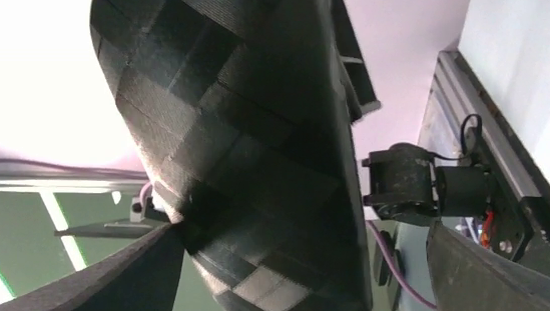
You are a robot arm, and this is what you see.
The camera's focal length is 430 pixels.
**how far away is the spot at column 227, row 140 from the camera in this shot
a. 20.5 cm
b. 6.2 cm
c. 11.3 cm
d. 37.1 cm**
c. 11.3 cm

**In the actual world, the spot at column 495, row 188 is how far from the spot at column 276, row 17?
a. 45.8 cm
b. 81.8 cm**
a. 45.8 cm

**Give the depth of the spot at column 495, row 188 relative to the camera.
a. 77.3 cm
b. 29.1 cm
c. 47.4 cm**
c. 47.4 cm

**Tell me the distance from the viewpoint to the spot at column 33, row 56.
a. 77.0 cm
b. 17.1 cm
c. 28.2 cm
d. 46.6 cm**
a. 77.0 cm

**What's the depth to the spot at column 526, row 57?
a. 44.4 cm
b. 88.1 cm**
a. 44.4 cm

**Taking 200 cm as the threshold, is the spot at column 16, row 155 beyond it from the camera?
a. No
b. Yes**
a. No

